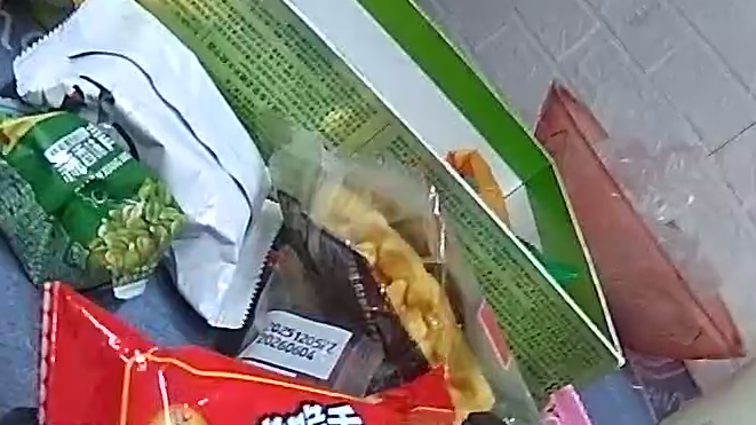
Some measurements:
width of the green packet in scene (mm) = 38
